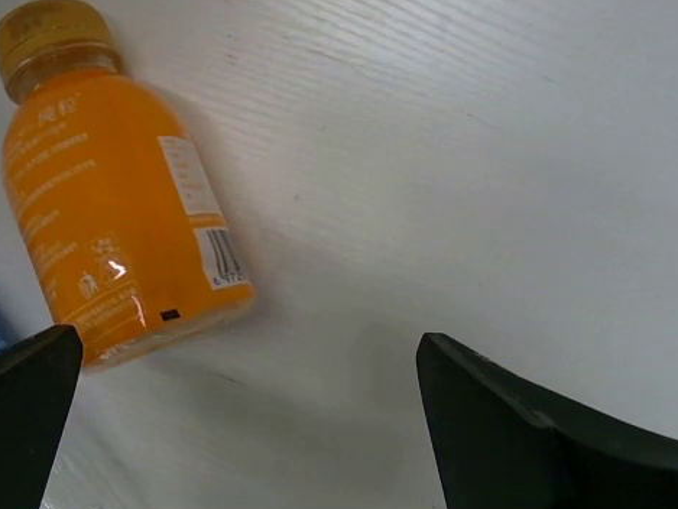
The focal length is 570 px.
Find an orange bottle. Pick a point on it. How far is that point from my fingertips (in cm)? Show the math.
Where the fingertips would meet: pixel (246, 346), depth ≈ 14.9 cm
Orange bottle: pixel (136, 263), depth ≈ 15.8 cm
Ahead = object depth - fingertip depth = 15.8 - 14.9 = 0.9 cm
Right of the fingertips ≈ -3.1 cm
Down from the fingertips ≈ -2.2 cm
Straight-line distance = √(ahead² + right² + down²) = √(0.9² + (-3.1)² + (-2.2)²) = 3.9 cm
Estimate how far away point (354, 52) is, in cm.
20.4
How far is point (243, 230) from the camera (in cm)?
22.4
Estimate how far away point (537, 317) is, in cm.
21.7
